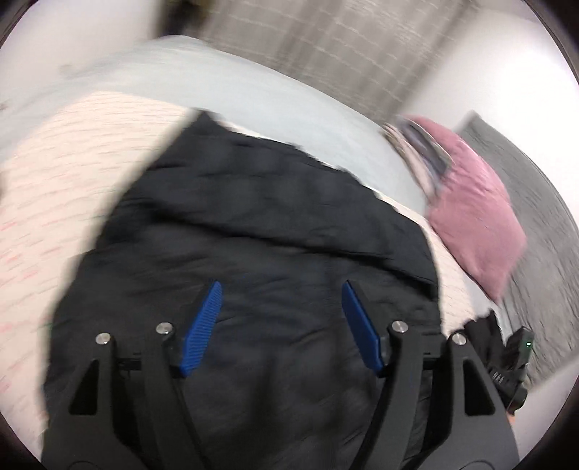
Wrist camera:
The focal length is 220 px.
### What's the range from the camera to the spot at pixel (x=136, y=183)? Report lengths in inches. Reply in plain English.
The range from the camera to the spot at pixel (x=136, y=183) is 8.5 in.

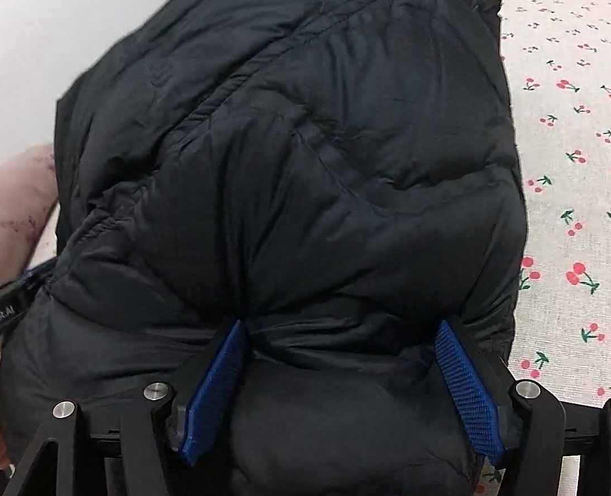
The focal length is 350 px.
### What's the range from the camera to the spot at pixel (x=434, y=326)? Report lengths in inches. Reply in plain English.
The range from the camera to the spot at pixel (x=434, y=326) is 4.1 in.

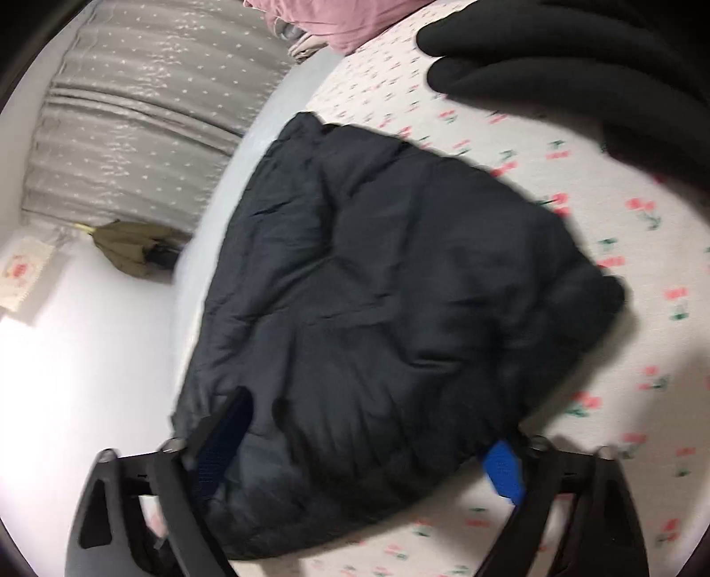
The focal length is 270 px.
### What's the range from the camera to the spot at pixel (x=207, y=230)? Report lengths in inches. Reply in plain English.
The range from the camera to the spot at pixel (x=207, y=230) is 35.8 in.

